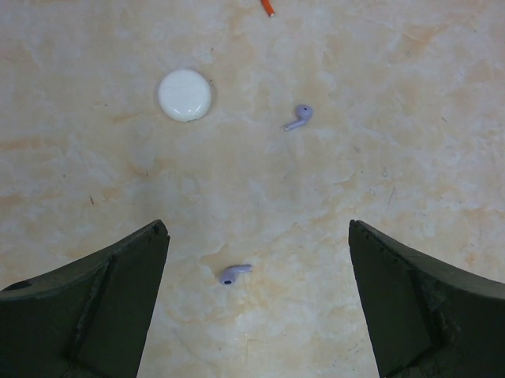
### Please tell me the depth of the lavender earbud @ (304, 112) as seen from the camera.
30.8 centimeters

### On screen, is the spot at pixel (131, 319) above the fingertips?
no

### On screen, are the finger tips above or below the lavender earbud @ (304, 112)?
below

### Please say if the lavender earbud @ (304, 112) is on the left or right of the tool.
right

